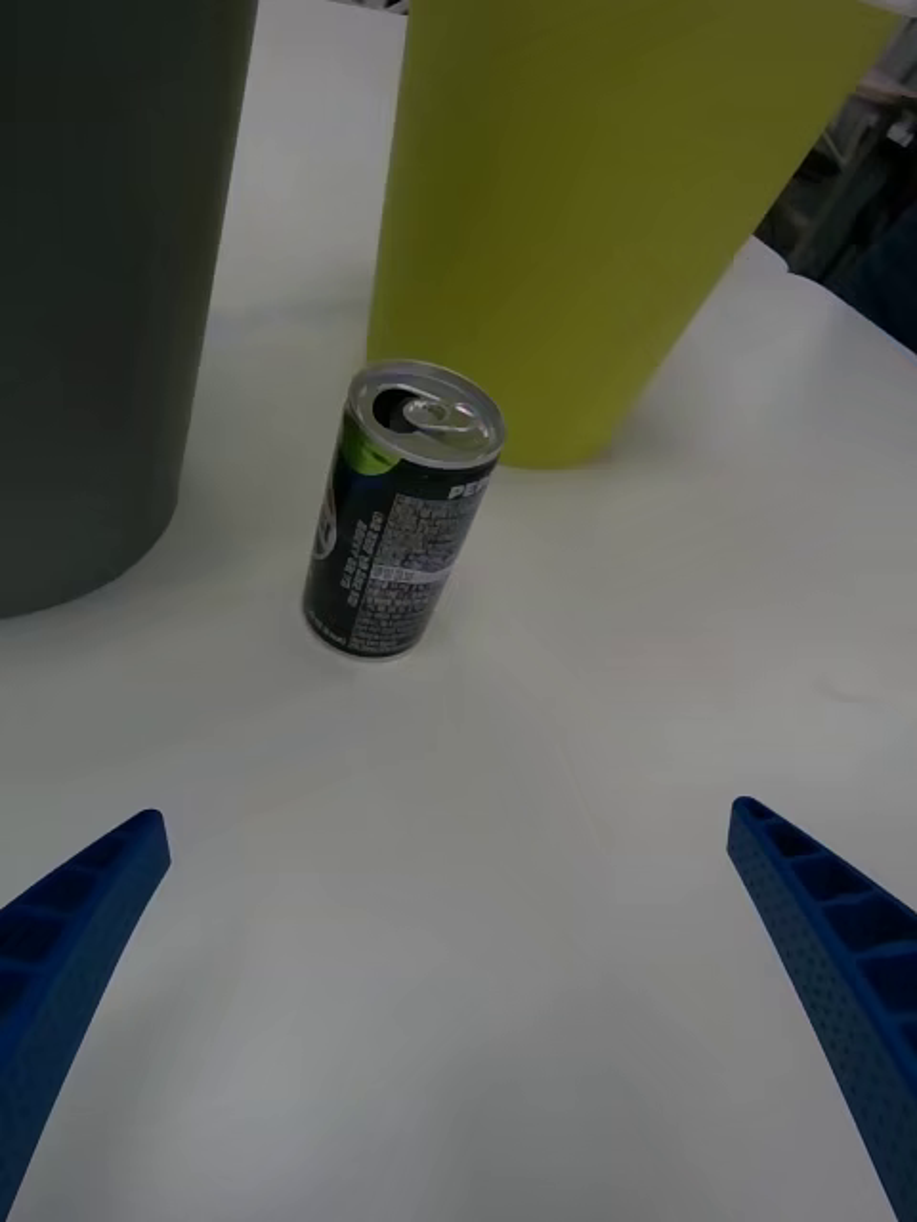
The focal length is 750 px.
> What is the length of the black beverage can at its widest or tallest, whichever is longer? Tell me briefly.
0.111 meters end to end.
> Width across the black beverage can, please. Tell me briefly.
Maybe 0.049 meters.
